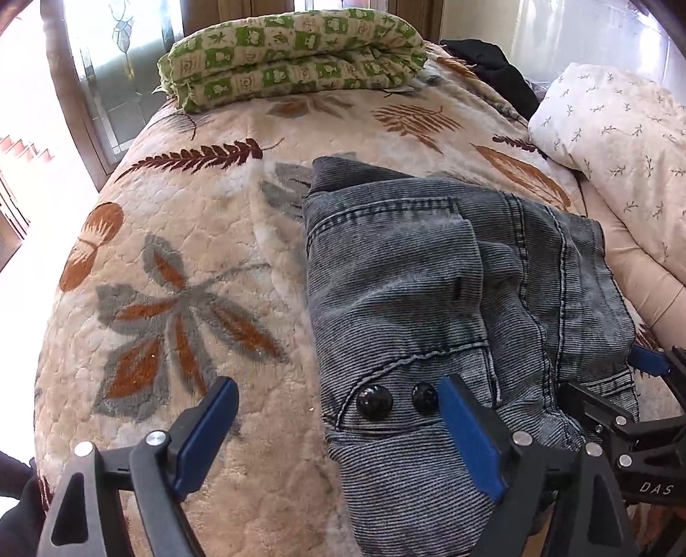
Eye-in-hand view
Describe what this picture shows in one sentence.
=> Black gripper fingers with blue pads reach over a folded grey striped garment lying on a beige cover with a brown and grey leaf pattern, with a green and cream fabric bundle at the far end.
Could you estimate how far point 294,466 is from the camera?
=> Its depth is about 0.115 meters.
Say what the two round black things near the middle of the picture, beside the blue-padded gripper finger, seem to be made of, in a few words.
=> Shiny black plastic, by the look of it
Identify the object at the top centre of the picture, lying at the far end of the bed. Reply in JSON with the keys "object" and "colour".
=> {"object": "folded or rolled fabric, perhaps a blanket", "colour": "green and cream"}
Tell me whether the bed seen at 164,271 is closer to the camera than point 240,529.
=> No
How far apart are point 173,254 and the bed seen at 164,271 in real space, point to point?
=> roughly 0.017 meters
